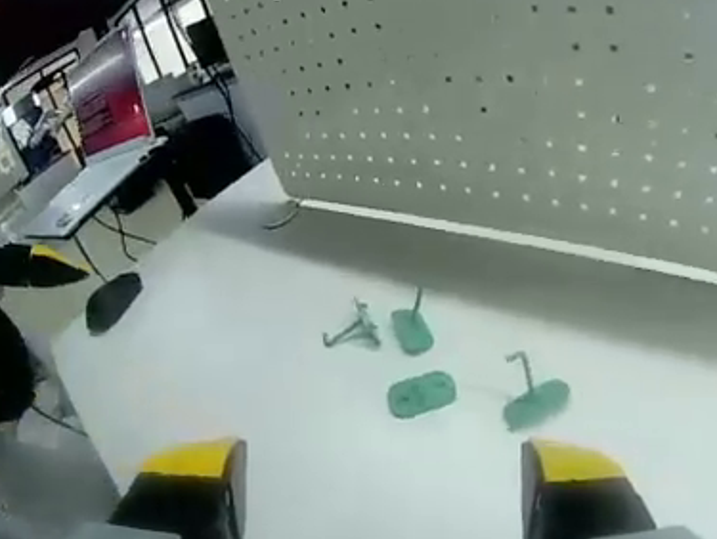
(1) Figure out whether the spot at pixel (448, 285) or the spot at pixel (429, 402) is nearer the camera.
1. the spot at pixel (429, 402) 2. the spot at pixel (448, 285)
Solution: 1
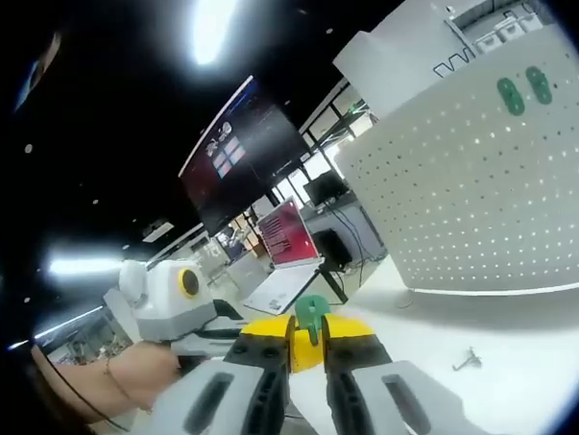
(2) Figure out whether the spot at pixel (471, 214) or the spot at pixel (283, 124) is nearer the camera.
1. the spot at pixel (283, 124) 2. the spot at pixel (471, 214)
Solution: 2
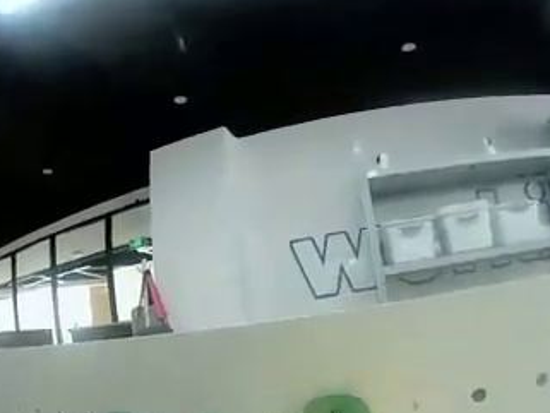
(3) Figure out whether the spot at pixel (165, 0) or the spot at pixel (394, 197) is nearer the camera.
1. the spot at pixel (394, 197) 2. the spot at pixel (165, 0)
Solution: 2
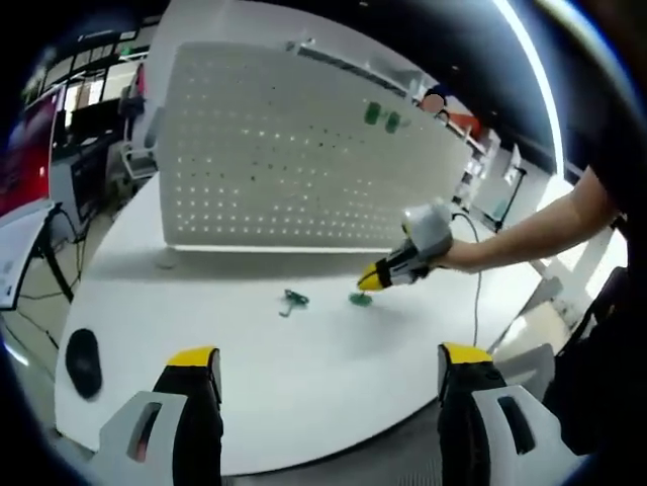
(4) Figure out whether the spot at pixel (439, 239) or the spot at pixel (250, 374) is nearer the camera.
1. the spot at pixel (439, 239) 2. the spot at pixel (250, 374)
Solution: 2
